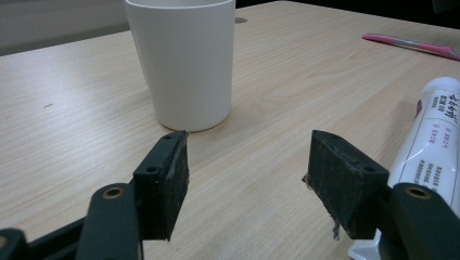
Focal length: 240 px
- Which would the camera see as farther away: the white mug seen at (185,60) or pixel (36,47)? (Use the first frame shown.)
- Pixel (36,47) is the farther one.
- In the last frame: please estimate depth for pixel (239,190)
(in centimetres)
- Estimated at 15.1 cm.
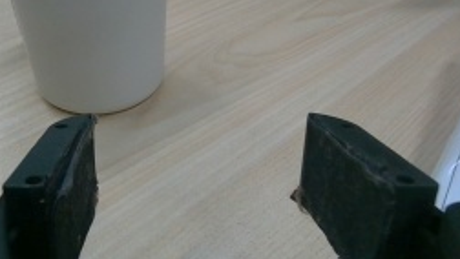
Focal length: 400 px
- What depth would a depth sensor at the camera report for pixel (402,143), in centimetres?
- The depth is 19.7 cm.
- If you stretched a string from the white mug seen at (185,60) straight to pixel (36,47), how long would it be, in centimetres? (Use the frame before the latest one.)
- Somewhere around 150.9 cm.
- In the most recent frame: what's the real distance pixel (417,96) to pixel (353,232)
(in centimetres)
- That's roughly 16.6 cm.
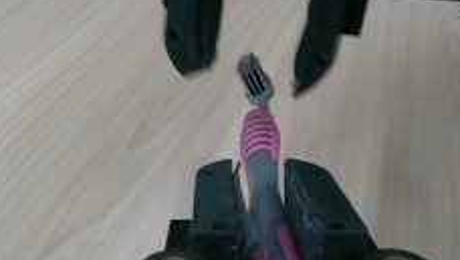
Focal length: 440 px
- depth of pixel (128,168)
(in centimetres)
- Looks like 25.2 cm.
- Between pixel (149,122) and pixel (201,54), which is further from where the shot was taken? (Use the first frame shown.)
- That would be pixel (149,122).
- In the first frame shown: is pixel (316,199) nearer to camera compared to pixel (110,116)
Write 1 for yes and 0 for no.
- 1
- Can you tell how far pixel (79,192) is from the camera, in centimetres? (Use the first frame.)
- Roughly 15.0 cm from the viewpoint.
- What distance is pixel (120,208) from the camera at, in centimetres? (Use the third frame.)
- Maybe 22.7 cm.
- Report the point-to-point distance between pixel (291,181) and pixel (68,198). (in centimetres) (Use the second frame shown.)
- My estimate is 11.2 cm.
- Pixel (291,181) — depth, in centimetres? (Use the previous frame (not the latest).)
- 17.0 cm, roughly.
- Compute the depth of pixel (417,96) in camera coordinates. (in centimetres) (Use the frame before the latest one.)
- Around 22.8 cm.
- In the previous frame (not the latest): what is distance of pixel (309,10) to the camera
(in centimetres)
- Roughly 30.2 cm.
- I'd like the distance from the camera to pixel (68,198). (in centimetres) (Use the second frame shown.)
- Roughly 7.3 cm.
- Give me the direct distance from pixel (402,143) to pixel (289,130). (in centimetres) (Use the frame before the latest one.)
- It's about 5.1 cm.
